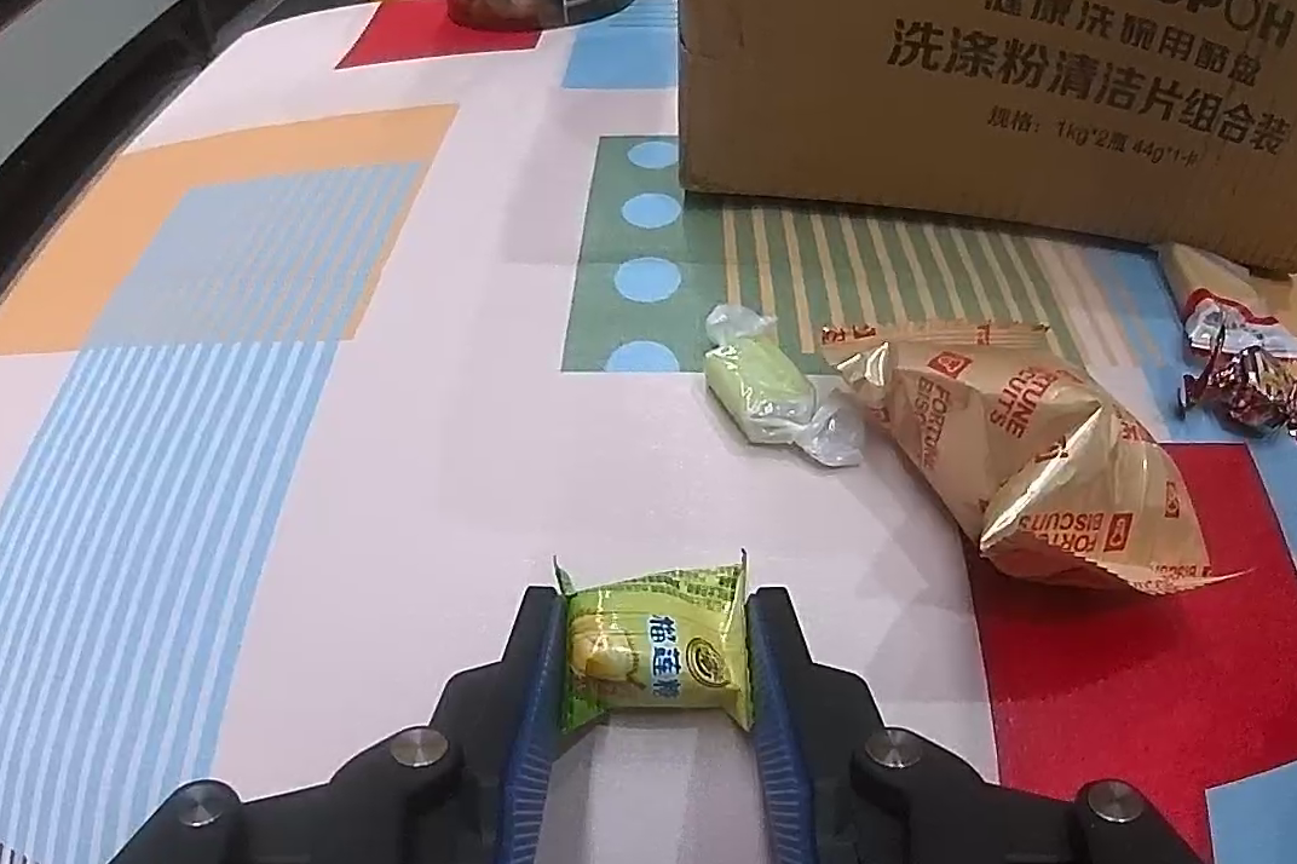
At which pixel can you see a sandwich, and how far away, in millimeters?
No sandwich in view, so I can't say.
what is distance of the green snack packet at (x=652, y=664) to the camera
About 110 mm
Let's figure out how wide the pale green candy at (x=761, y=386) is.
About 18 mm
How much distance separates the camera from the patterned table mat at (x=205, y=374)?
About 173 mm
